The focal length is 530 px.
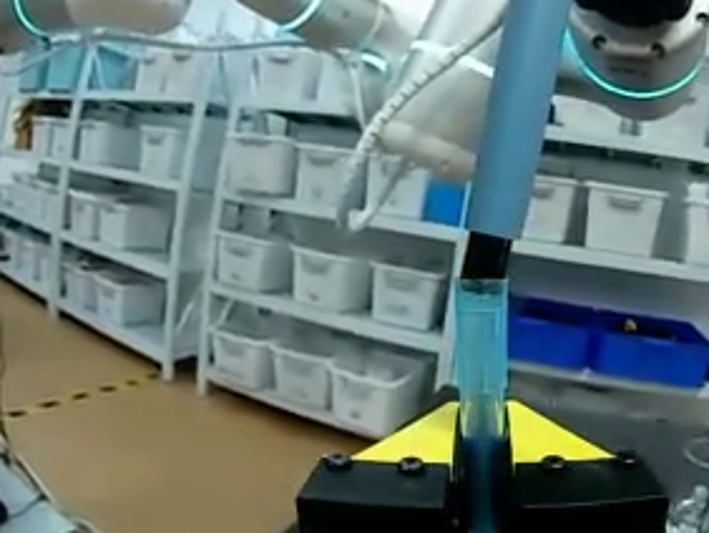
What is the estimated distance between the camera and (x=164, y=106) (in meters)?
2.797

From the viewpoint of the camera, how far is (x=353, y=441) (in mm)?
2178

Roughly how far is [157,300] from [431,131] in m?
2.900

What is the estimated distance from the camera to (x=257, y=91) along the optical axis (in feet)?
7.528

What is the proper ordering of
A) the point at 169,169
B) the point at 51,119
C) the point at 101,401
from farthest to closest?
1. the point at 51,119
2. the point at 169,169
3. the point at 101,401

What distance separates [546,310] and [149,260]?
1969 millimetres

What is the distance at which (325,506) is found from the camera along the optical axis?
0.280 ft

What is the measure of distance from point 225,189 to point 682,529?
221.4 cm

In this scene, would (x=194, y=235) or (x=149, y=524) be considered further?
(x=194, y=235)

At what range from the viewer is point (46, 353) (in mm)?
2443

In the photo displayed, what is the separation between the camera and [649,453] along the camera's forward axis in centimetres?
51.0

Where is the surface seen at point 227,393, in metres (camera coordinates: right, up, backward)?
(-0.635, -0.612, -2.492)

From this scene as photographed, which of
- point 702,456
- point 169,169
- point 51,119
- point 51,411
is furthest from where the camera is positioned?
point 51,119

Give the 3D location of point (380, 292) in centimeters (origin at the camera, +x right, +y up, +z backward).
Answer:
(10.2, -10.3, -208.9)

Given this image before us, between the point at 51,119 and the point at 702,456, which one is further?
the point at 51,119

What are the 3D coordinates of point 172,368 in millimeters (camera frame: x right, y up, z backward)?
(-932, -511, -2533)

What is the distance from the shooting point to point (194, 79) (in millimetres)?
2414

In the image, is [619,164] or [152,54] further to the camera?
[152,54]

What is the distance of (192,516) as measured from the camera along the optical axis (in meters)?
1.466

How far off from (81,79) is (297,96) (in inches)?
67.91

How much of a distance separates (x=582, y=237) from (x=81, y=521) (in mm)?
1922

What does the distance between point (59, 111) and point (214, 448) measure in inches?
108.16

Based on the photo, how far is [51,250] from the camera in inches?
123.46
